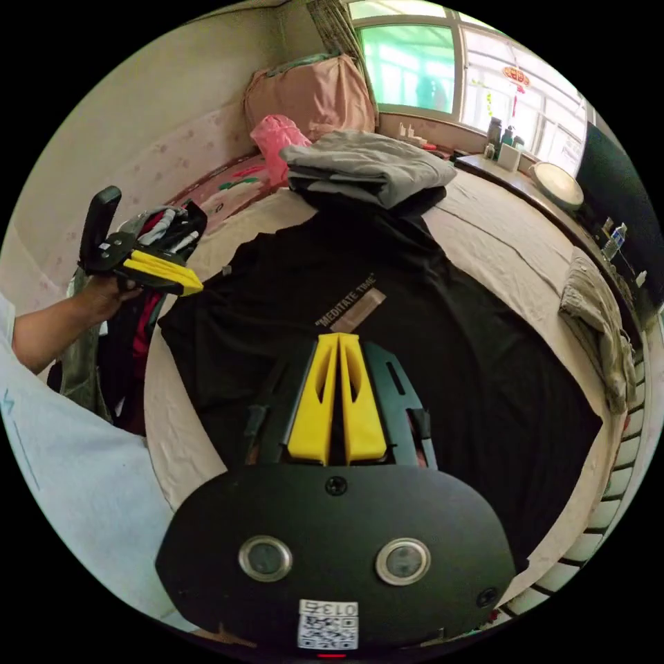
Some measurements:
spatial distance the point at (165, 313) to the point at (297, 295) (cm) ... 31.9
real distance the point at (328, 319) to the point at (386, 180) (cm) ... 25.8
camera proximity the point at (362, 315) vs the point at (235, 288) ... point at (362, 315)
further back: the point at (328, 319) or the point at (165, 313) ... point at (165, 313)
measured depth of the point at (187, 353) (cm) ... 26.9
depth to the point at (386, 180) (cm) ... 25.8
